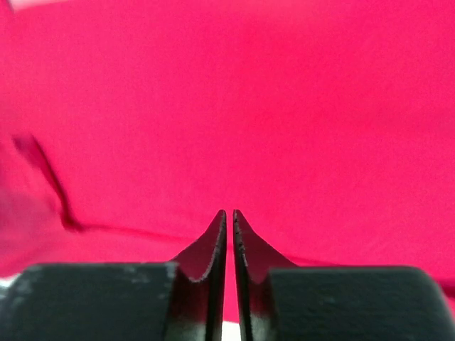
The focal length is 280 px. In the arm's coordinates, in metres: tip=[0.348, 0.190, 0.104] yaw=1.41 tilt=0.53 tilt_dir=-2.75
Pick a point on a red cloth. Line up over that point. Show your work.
Red cloth: at (299, 114)
Where the gripper would land: (265, 151)
Offset right in the picture ≈ 0.025 m
Offset up in the picture ≈ 0.032 m
Picture right, in the arm's axes = (cos(yaw), sin(yaw)) = (cos(1.41), sin(1.41)) = (0.160, 0.987)
Picture up, in the arm's axes = (-sin(yaw), cos(yaw)) = (-0.987, 0.160)
Move = offset right × picture right + offset up × picture up = 0.025 × (0.160, 0.987) + 0.032 × (-0.987, 0.160) = (-0.028, 0.030) m
New position = tip + move = (0.348, 0.190) + (-0.028, 0.030) = (0.320, 0.220) m
Length of the move = √((-0.028)² + 0.030²) = 0.041 m
Lined up already (within 0.02 m)? 0.041 ≥ 0.02, so no
